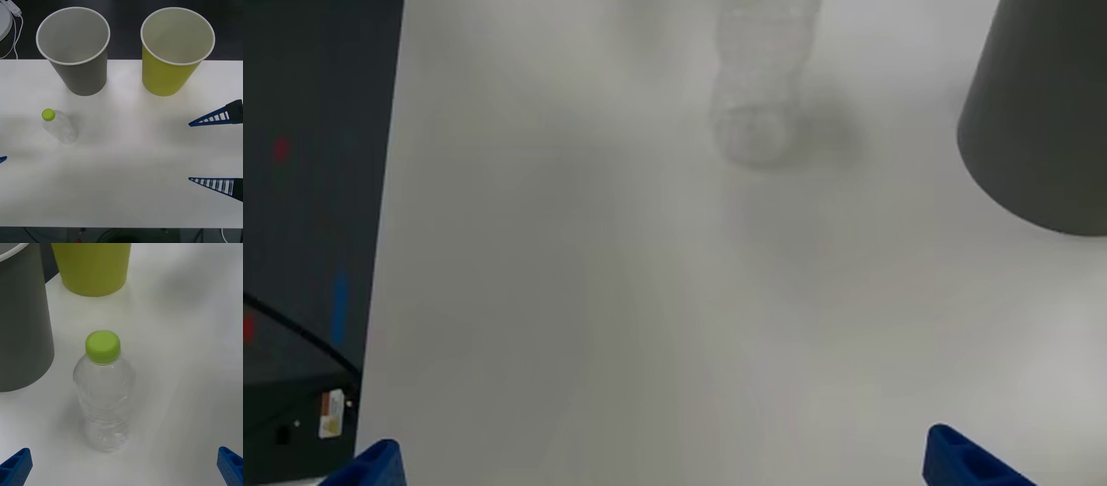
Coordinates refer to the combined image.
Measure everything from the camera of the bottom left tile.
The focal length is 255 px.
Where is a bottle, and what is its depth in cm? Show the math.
Pixel: (104, 398)
Opposite edges: (78, 397), (132, 384)
Apparent size = √((132 − 78)² + (397 − 384)²) = 56 px
Physical size ≈ 6.0 cm
Distance from the camera = focal length × physical size ÷ apparent size = 255 × 6.0 ÷ 56 = 27.3 cm
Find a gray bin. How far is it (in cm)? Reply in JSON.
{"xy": [5, 304], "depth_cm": 29.7}
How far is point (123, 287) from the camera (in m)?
0.610
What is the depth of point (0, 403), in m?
0.417
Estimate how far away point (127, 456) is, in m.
0.377
